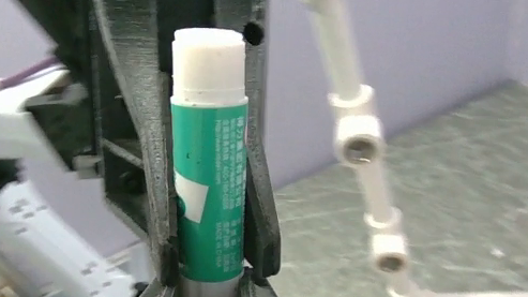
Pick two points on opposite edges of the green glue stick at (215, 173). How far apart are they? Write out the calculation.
Physical span ≈ 1.8 cm
Edge pixels: (175, 173), (245, 173)
Apparent span = 245 - 175 = 70 px
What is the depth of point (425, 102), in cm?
87.2
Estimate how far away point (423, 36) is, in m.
0.794
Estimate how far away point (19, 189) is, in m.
0.494
